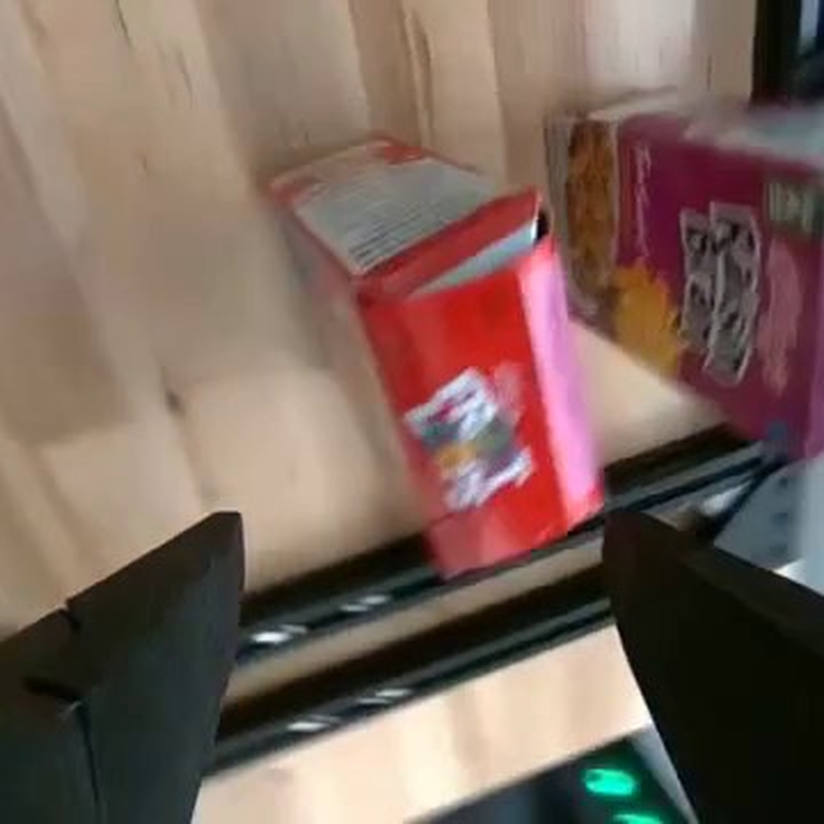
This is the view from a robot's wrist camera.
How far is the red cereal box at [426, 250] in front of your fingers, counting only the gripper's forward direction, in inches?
roughly 1.3 in
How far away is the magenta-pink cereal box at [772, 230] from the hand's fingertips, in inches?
roughly 4.5 in
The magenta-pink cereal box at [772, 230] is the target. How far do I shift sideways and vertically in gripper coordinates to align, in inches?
right by 3.2 in, then up by 1.4 in
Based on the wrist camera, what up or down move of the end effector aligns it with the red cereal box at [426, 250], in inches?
up by 1.5 in
